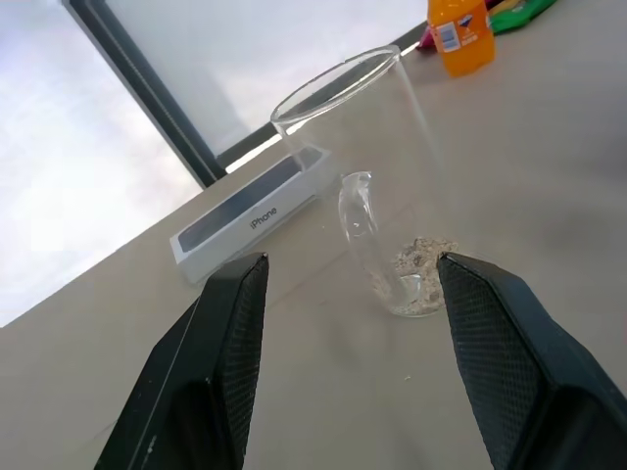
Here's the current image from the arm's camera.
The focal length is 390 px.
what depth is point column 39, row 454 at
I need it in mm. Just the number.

274

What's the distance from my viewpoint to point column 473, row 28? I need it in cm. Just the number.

41.9

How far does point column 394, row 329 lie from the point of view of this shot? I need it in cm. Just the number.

20.2

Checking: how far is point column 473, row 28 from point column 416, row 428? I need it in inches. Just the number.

16.8

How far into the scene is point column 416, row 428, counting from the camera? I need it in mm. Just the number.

148

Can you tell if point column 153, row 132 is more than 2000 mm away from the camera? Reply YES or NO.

NO

